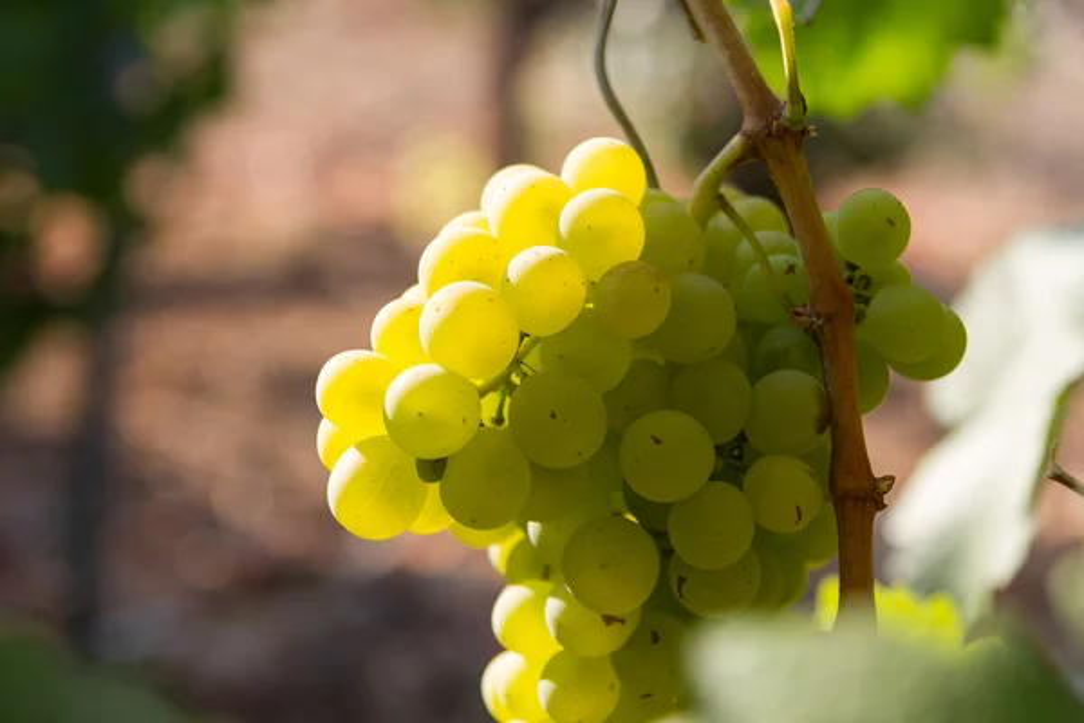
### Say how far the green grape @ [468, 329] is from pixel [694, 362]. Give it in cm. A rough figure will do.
The distance is about 4 cm.

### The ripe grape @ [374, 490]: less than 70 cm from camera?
yes

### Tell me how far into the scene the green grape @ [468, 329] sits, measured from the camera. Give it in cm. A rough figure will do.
Around 32 cm.

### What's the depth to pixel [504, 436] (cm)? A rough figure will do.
Somewhere near 32 cm.

